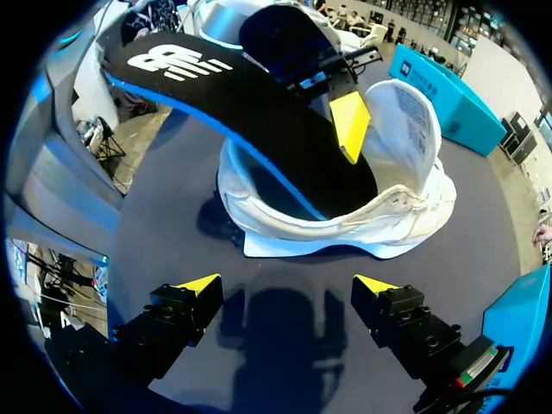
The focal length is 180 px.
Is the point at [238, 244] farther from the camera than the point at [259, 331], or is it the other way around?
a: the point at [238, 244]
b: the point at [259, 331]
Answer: a
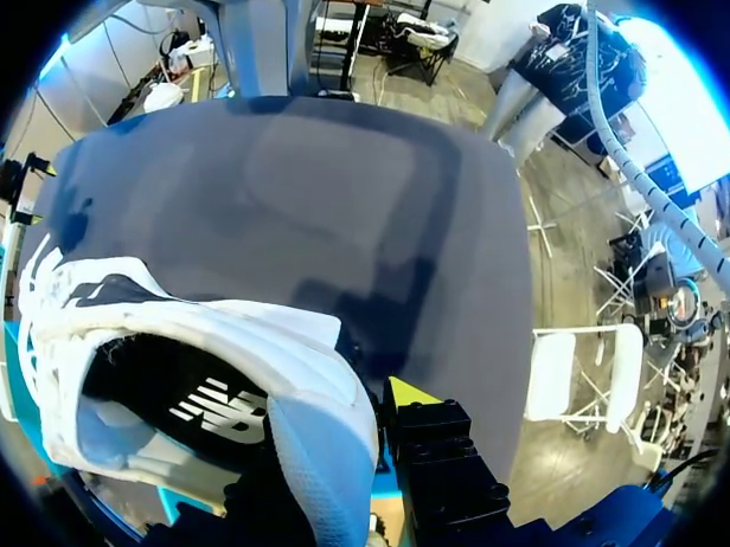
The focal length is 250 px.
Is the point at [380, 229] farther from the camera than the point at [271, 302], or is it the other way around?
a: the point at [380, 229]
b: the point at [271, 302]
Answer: a
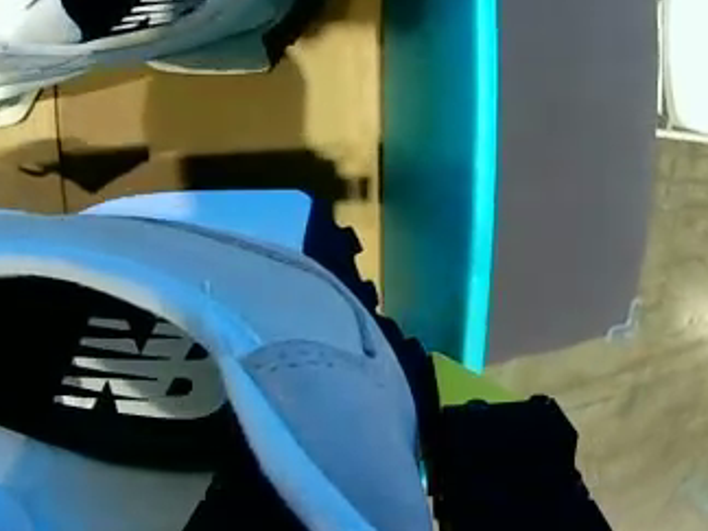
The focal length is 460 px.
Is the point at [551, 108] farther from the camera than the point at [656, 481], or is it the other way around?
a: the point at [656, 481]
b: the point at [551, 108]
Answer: a
